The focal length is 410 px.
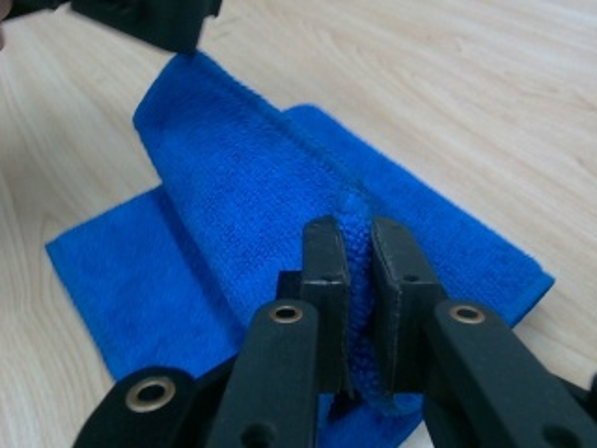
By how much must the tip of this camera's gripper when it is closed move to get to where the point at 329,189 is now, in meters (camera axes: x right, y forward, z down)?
(-0.005, 0.000, -0.018)

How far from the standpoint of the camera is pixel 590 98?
241 mm

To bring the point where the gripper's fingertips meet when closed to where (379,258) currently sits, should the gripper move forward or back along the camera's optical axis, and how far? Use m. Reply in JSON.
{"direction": "back", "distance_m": 0.026}

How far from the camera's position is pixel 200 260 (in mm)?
180

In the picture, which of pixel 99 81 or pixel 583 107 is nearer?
pixel 583 107

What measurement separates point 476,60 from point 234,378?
29.5cm

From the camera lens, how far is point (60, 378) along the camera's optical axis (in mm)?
155

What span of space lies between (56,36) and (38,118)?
127 mm

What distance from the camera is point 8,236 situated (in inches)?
8.11

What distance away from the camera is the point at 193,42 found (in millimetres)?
141

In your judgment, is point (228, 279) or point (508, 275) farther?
point (508, 275)

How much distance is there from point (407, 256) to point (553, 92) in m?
0.23

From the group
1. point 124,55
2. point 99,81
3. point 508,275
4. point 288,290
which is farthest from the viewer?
point 124,55

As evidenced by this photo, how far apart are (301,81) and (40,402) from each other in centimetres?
22.9

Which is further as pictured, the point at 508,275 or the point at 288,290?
the point at 508,275

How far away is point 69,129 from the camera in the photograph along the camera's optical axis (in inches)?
10.31

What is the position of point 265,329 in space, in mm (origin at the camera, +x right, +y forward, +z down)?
(-5, 65, 17)

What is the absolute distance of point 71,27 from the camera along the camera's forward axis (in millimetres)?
365

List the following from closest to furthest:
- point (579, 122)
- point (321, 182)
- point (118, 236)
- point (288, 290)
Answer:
point (288, 290) < point (321, 182) < point (118, 236) < point (579, 122)

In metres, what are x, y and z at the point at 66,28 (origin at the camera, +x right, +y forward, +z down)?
(-0.203, 0.362, -0.171)

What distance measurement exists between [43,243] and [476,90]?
0.860ft

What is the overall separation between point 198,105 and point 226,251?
6.7cm

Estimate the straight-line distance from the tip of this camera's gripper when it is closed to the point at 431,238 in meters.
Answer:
0.06

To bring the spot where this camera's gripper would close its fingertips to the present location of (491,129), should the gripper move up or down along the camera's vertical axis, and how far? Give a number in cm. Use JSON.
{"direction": "up", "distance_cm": 6.3}

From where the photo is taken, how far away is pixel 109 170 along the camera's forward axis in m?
0.23

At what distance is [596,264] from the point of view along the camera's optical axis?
0.17m

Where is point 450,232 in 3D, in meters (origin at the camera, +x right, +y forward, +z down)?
(0.059, 0.154, 0.003)
